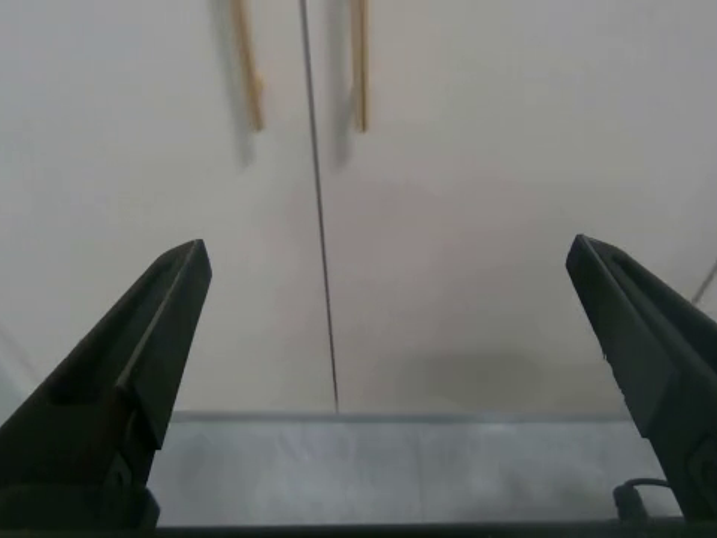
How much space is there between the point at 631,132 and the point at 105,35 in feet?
1.289

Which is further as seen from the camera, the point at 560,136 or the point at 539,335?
the point at 539,335

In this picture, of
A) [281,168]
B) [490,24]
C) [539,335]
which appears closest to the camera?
[490,24]

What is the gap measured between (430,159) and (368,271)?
0.137 metres

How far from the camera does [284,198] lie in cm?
42.2

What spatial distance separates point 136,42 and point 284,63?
101mm

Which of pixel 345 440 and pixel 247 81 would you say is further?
pixel 345 440

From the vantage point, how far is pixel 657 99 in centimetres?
36.2

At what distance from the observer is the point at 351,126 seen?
37.6 centimetres

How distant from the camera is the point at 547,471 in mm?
740

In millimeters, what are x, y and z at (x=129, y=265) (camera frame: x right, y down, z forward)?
(-226, -4, 475)

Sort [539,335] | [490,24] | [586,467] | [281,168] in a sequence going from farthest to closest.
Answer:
[586,467] → [539,335] → [281,168] → [490,24]

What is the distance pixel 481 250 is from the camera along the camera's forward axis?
465mm

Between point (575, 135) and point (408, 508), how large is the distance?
1.858ft

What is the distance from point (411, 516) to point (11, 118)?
0.675 metres

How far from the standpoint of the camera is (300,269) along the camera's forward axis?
1.584 feet

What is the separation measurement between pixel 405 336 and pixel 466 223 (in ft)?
0.571

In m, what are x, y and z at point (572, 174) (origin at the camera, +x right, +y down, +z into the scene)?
(0.179, -0.079, 0.407)

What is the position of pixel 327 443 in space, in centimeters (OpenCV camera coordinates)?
(-5.0, 28.2, 78.1)

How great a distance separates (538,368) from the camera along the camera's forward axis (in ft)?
2.000

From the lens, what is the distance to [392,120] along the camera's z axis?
14.68 inches

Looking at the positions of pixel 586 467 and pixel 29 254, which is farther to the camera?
pixel 586 467

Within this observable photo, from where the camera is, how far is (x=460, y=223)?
443 mm
